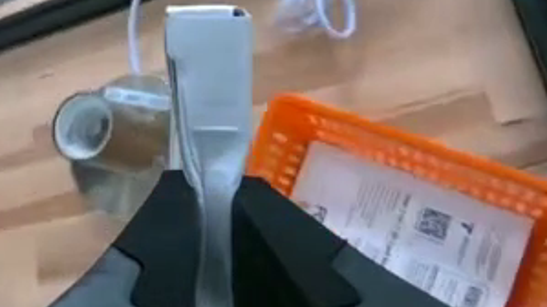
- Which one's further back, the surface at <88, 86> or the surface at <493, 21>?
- The surface at <88, 86>, it's more distant.
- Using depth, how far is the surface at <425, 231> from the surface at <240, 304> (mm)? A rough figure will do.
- Roughly 267 mm.
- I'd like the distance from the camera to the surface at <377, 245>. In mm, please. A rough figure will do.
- Close to 348 mm.
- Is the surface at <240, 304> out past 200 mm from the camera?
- no
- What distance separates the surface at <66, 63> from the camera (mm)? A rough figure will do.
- Depth: 436 mm.
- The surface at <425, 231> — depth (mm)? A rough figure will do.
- Roughly 343 mm.
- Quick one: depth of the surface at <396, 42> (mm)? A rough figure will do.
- About 374 mm.
